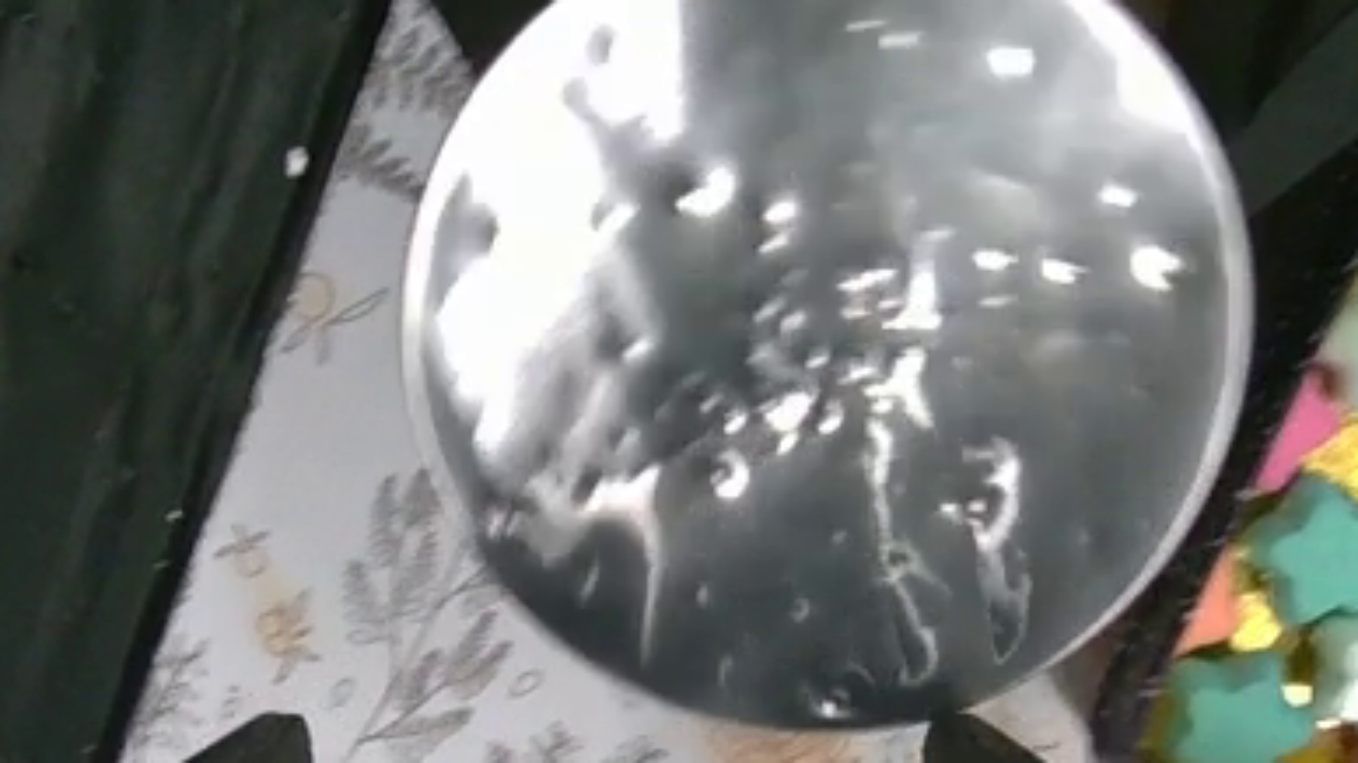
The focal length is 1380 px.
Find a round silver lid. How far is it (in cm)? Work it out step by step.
Position in the image: (824, 316)
Opposite edges: (408, 298), (1245, 370)
Size in the image = sqrt((1245 - 408)**2 + (370 - 298)**2) = 840 px
True size ~ 8.3 cm
Distance from the camera = focal length * true size / size in the image = 1380 * 8.3 / 840 = 13.6 cm
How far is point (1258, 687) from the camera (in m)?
0.216
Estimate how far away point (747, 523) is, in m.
0.143
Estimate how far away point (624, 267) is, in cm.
13.9
